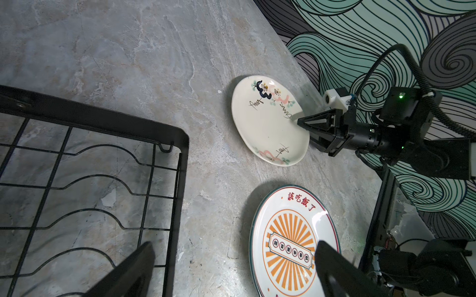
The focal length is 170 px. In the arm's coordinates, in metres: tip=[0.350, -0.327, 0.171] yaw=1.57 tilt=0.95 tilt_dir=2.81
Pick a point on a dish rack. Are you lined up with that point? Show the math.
Dish rack: pixel (43, 222)
Going straight down, the gripper lands at: (186, 235)
Offset right in the image ≈ -0.147 m
Offset up in the image ≈ 0.014 m
Image right, in the arm's axes = (cos(yaw), sin(yaw)) = (cos(1.57), sin(1.57)) = (0.001, 1.000)
Image up, in the arm's axes = (-sin(yaw), cos(yaw)) = (-1.000, 0.001)
Move = offset right · image right + offset up · image up = -0.147 · (0.001, 1.000) + 0.014 · (-1.000, 0.001) = (-0.014, -0.147) m
Goal = tip + move = (0.350, -0.327) + (-0.014, -0.147) = (0.336, -0.474) m
Distance to move = √((-0.014)² + (-0.147)²) = 0.148 m
Lined up (within 0.02 m)? 0.148 ≥ 0.02, so no
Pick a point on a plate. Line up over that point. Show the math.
Plate: pixel (266, 111)
Going straight down, the gripper lands at: (186, 235)
Offset right in the image ≈ 0.149 m
Offset up in the image ≈ 0.231 m
Image right, in the arm's axes = (cos(yaw), sin(yaw)) = (cos(1.57), sin(1.57)) = (0.001, 1.000)
Image up, in the arm's axes = (-sin(yaw), cos(yaw)) = (-1.000, 0.001)
Move = offset right · image right + offset up · image up = 0.149 · (0.001, 1.000) + 0.231 · (-1.000, 0.001) = (-0.231, 0.149) m
Goal = tip + move = (0.350, -0.327) + (-0.231, 0.149) = (0.119, -0.178) m
Distance to move = √((-0.231)² + 0.149²) = 0.275 m
Lined up to begin with (within 0.02 m)? 0.275 ≥ 0.02, so no
